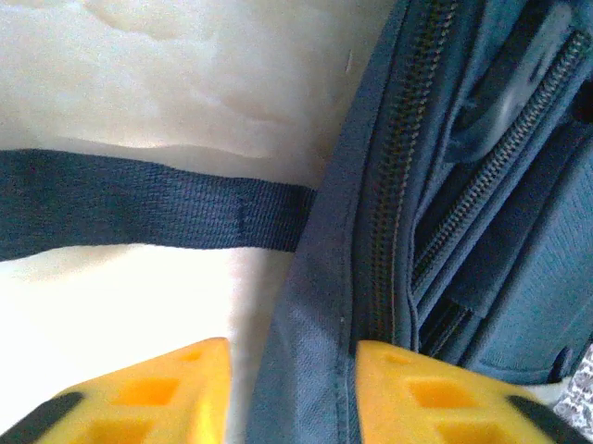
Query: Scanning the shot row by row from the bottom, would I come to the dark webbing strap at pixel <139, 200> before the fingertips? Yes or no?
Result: No.
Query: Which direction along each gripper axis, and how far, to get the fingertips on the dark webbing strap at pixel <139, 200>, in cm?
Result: Measured from the fingertips in the end effector's frame, the dark webbing strap at pixel <139, 200> lies 4.1cm left, 3.6cm up and 1.9cm forward.
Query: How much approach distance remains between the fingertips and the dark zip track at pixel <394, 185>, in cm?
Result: For the fingertips to be even with the dark zip track at pixel <394, 185>, the arm must advance 1.1cm.
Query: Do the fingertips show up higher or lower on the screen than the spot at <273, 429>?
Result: In the photo, the fingertips appear higher than the spot at <273, 429>.
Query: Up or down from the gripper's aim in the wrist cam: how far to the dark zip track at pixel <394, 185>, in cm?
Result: In the end effector frame, the vertical misalignment between the approach axis and the dark zip track at pixel <394, 185> is 4.3cm up.
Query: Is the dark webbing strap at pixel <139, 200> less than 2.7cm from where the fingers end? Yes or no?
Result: no
